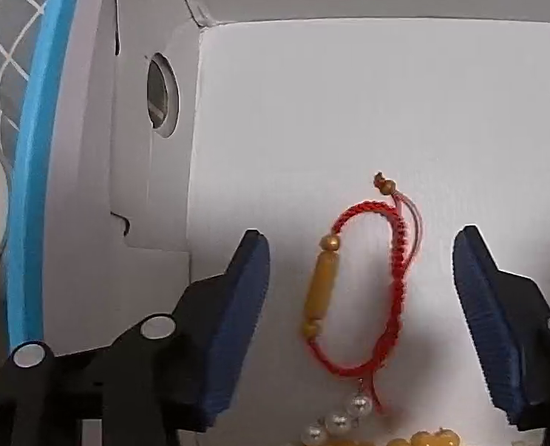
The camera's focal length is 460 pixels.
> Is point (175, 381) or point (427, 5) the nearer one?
point (175, 381)
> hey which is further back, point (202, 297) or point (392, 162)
point (392, 162)
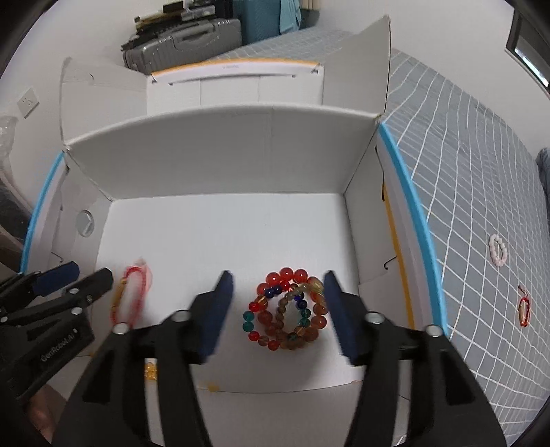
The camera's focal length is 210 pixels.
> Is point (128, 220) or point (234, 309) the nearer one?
point (234, 309)
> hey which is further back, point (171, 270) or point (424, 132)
point (424, 132)
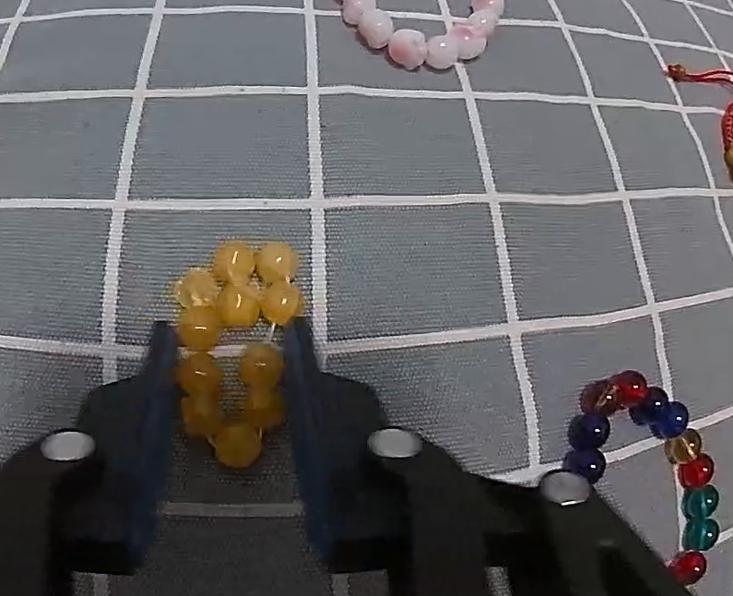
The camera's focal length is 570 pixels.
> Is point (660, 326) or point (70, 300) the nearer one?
point (70, 300)
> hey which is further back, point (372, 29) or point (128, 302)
point (372, 29)
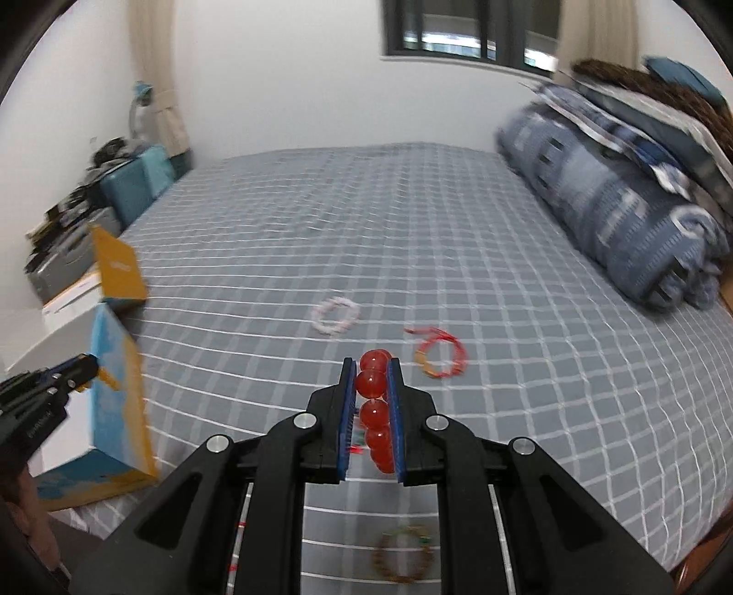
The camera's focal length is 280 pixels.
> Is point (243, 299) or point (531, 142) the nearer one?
point (243, 299)
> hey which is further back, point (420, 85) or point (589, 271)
point (420, 85)
